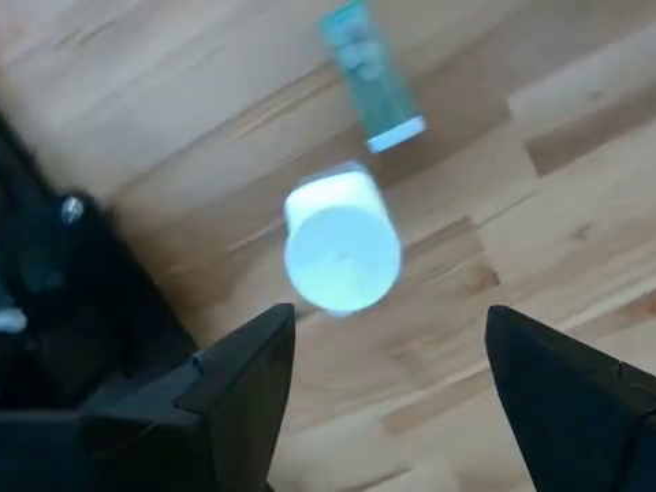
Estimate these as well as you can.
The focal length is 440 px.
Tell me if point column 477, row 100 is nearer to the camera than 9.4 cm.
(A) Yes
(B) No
B
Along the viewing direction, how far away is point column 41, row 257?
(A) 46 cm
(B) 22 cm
B
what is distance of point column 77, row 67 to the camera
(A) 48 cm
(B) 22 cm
B
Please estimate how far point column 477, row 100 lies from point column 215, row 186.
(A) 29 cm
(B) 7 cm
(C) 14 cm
C
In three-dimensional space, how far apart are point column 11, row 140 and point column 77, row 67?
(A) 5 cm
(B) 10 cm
A
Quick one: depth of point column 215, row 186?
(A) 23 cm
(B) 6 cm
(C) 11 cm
A
